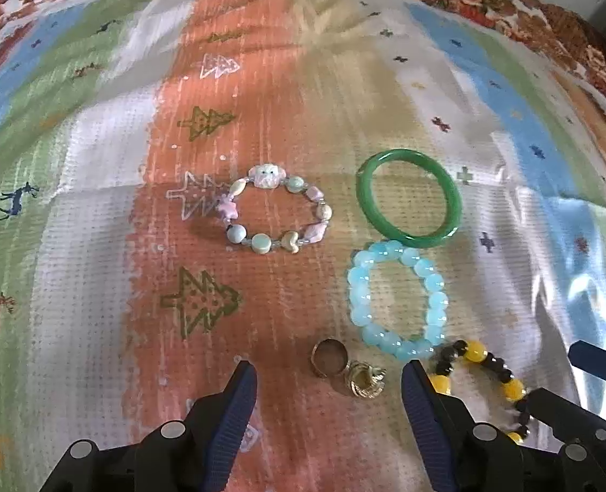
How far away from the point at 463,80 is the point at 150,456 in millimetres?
412

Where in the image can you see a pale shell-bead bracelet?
[275,216]

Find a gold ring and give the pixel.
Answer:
[366, 381]

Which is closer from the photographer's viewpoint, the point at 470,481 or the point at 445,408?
the point at 470,481

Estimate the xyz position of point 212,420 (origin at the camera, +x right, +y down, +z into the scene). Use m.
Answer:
(-0.026, 0.047, 0.079)

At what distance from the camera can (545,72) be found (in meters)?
0.46

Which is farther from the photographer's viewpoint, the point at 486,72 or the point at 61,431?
the point at 486,72

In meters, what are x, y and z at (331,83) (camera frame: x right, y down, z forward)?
(0.023, -0.144, 0.264)

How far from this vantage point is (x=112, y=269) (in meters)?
0.16

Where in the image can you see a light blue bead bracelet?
(396, 305)

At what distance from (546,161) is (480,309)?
229mm

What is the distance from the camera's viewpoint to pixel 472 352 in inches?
6.66

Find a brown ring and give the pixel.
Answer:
(328, 358)

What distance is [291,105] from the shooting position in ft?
0.79

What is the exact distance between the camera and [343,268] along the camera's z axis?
183 mm

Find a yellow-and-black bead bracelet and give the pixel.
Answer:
(478,385)

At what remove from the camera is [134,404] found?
0.13 metres

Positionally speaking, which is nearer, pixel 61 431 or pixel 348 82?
pixel 61 431

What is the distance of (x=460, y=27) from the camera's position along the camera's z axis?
432 millimetres

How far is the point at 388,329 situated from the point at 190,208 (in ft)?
0.44

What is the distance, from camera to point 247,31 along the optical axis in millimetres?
291

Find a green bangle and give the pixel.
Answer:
[408,198]

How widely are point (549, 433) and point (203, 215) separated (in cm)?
26.7
